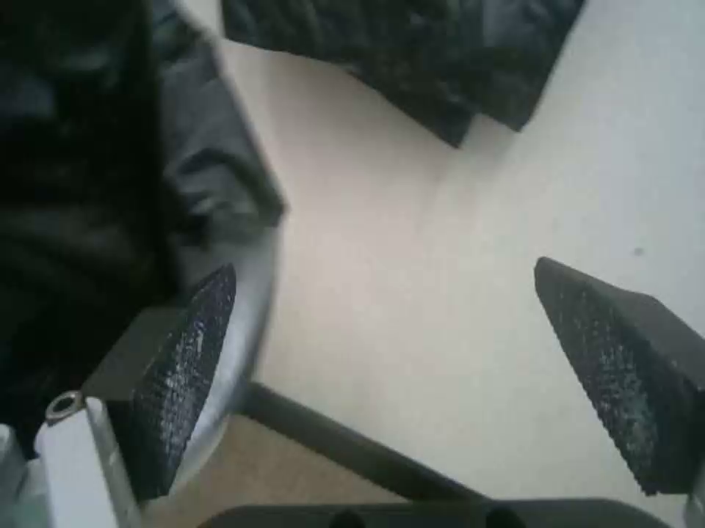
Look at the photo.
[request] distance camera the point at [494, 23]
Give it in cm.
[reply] The camera is separated from the point at [494, 23] by 27.9 centimetres.
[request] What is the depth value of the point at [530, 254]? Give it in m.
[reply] The point at [530, 254] appears at a camera distance of 0.376 metres.
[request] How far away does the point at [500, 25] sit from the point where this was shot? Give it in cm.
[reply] The point at [500, 25] has a depth from the camera of 28.0 centimetres.
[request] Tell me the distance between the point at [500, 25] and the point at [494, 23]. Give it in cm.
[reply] The straight-line distance between the point at [500, 25] and the point at [494, 23] is 0.5 centimetres.
